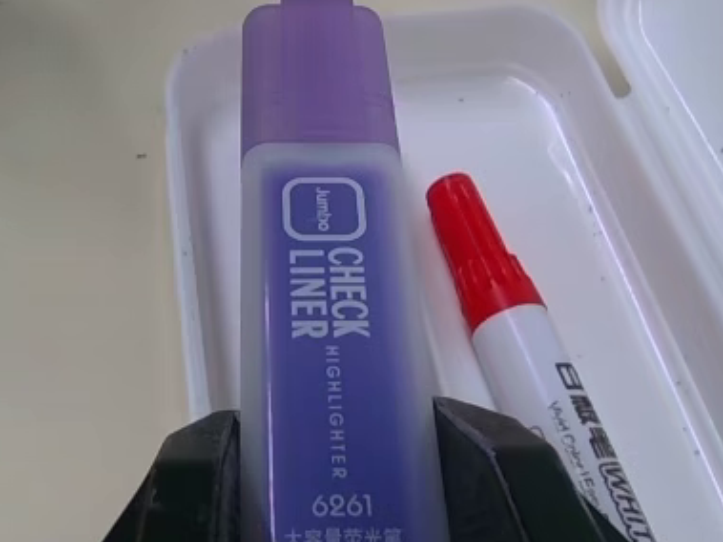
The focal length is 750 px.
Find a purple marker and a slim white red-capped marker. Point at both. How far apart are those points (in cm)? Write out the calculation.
Purple marker: at (338, 436), depth ≈ 9.0 cm
Slim white red-capped marker: at (529, 371), depth ≈ 12.8 cm
Offset in the image plane ≈ 3.7 cm
Depth offset = 12.8 - 9.0 = 3.8 cm
Total distance = √(offset in the image plane² + depth offset²) = √(3.7² + 3.8²) = 5.3 cm
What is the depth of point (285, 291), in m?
0.100
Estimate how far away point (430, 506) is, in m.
0.088
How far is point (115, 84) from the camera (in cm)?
17.1
